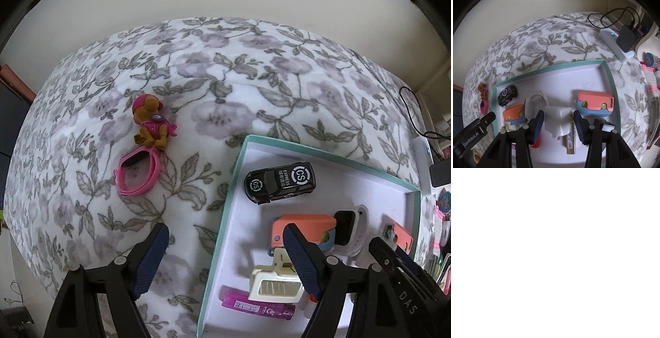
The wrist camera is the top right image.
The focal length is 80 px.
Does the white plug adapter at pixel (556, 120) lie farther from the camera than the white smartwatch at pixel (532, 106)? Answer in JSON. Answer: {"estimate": false}
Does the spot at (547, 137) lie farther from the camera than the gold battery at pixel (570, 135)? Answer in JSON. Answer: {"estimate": true}
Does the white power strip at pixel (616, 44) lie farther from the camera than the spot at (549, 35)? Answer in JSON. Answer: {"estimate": false}
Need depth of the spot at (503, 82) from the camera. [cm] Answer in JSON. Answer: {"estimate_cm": 17.4}
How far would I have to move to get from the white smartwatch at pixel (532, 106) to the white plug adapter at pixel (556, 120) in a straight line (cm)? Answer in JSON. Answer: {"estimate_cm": 6.8}
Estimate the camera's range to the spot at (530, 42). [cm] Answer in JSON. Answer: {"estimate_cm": 22.1}
